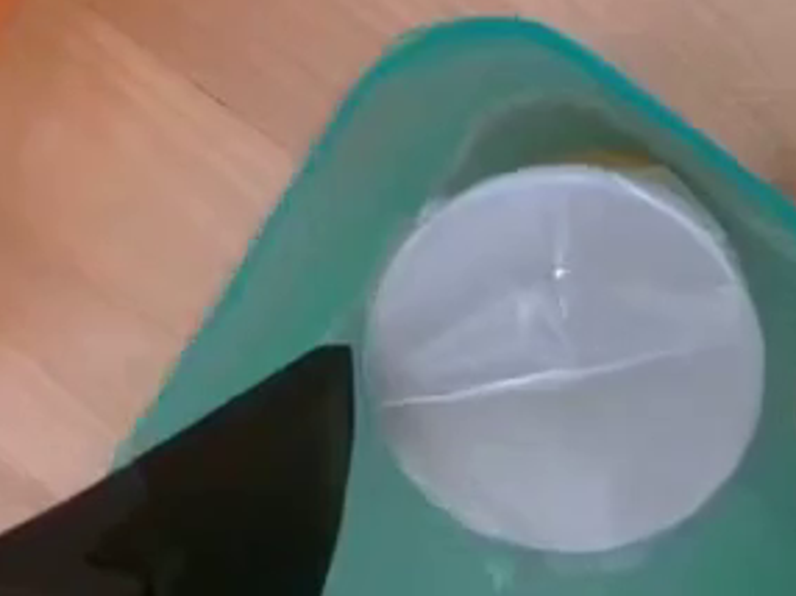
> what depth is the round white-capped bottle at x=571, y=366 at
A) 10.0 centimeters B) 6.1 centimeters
A
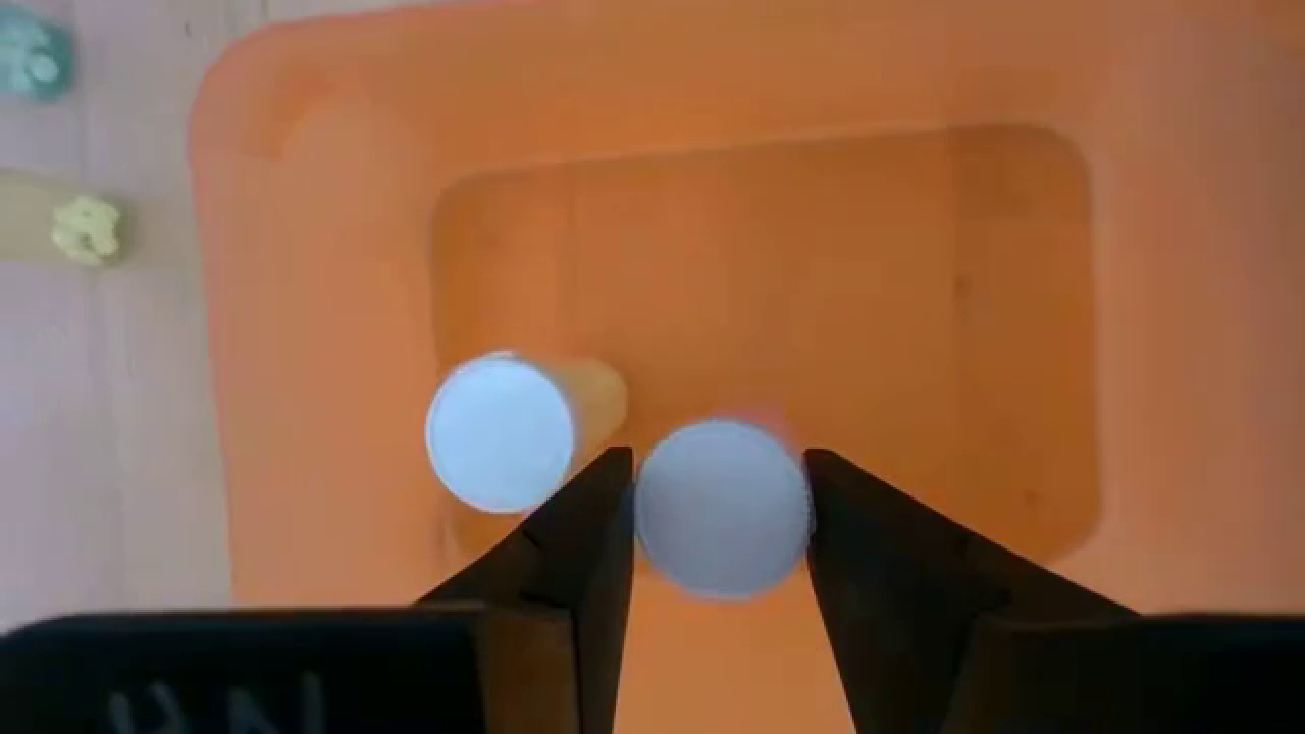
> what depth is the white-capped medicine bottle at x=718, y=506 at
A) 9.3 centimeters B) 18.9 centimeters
A
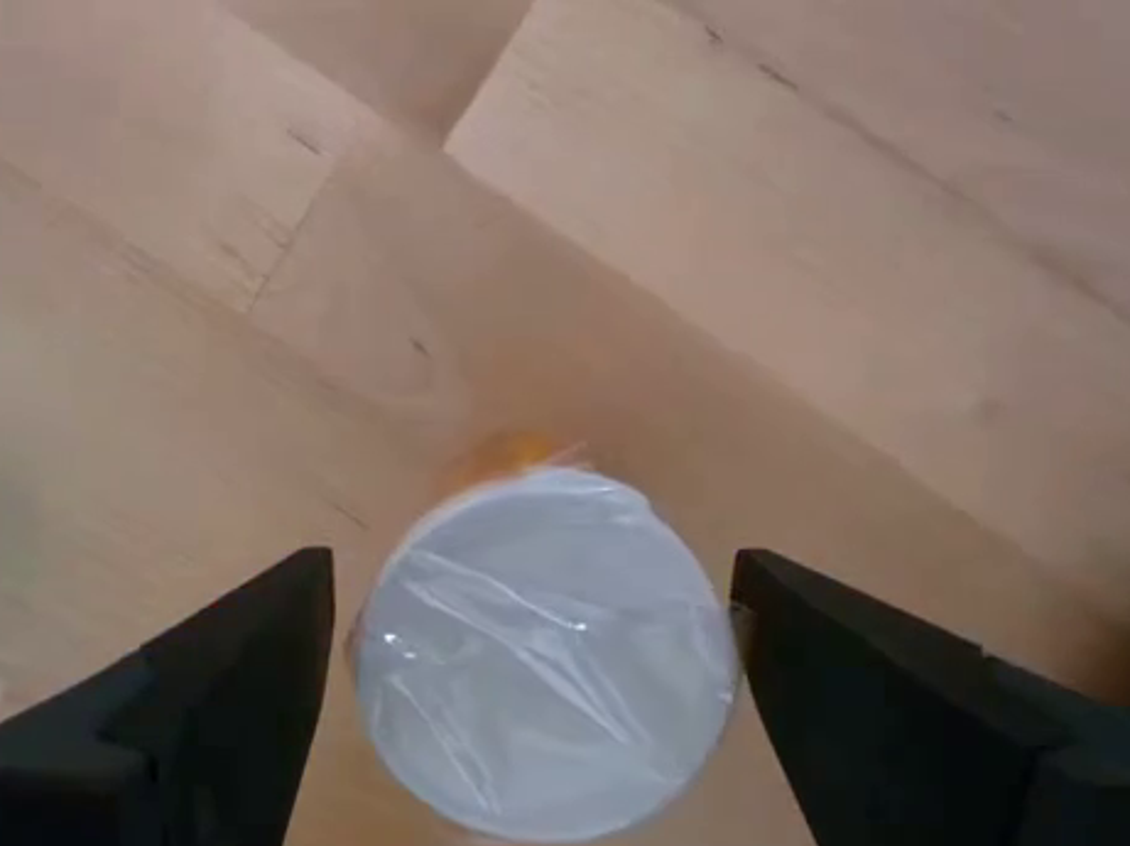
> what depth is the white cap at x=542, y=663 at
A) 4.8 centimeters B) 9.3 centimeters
B
